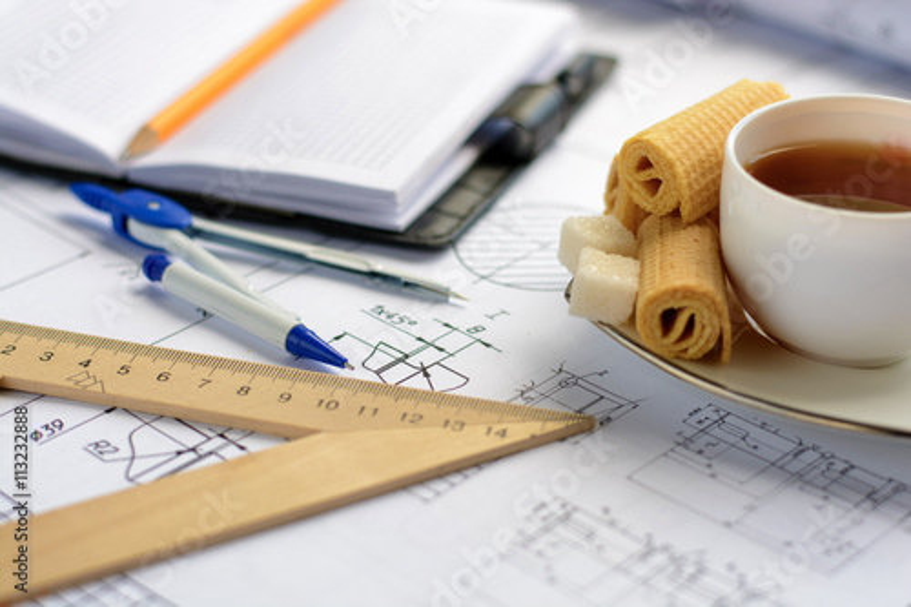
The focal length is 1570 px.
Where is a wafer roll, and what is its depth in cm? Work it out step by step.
Position in the image: (689, 152)
Endpoints: (634, 201), (777, 82)
Size in pixels = √((777 - 634)² + (201 - 82)²) = 186 px
Physical size ≈ 5.2 cm
Depth = focal length × physical size / size in pixels = 1570 × 5.2 / 186 = 43.9 cm
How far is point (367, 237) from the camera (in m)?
0.520
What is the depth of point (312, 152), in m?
0.535
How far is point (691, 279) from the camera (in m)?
0.417
